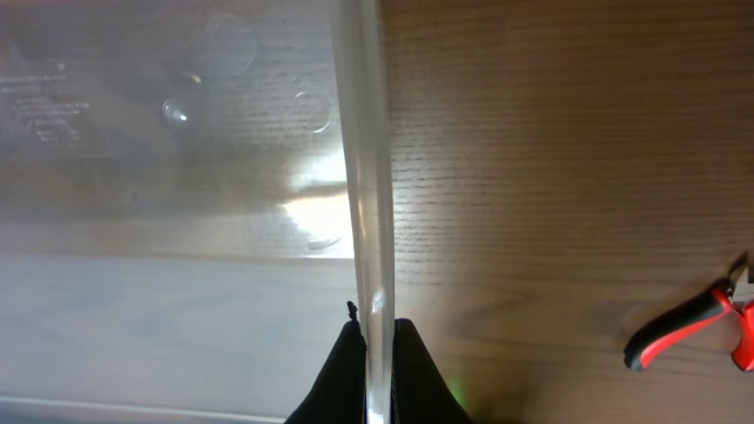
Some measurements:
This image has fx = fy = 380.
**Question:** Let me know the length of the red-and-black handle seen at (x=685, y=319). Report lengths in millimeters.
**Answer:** It's about 77 mm long.

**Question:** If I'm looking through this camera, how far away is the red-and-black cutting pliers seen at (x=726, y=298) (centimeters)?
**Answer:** 22.7 cm from the camera.

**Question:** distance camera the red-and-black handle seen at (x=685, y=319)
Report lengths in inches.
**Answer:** That's 9.4 in.

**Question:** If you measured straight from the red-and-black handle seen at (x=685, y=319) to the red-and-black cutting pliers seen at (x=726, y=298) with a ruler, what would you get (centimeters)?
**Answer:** Around 2.5 cm, point to point.

